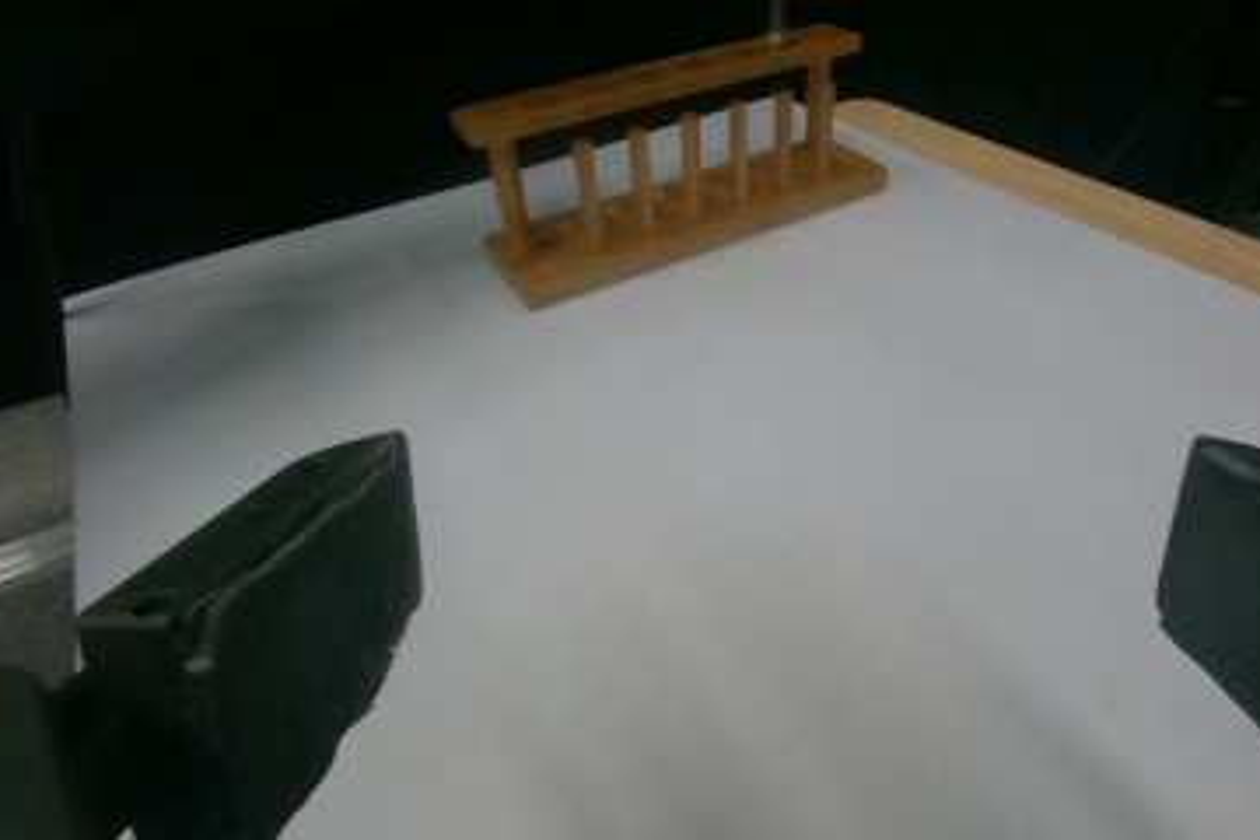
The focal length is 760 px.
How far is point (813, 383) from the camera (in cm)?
33.8
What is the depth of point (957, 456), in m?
0.298
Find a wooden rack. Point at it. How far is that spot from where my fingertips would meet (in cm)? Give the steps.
Where the fingertips would meet: pixel (769, 463), depth ≈ 11.2 cm
Wooden rack: pixel (568, 253), depth ≈ 40.9 cm
Forward = object depth − fingertip depth = 40.9 − 11.2 = 29.7 cm
Right of the fingertips ≈ -8.4 cm
Down from the fingertips ≈ -9.5 cm
Total distance = √(forward² + right² + down²) = √(29.7² + (-8.4)² + (-9.5)²) = 32.3 cm
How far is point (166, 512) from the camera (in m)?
0.297
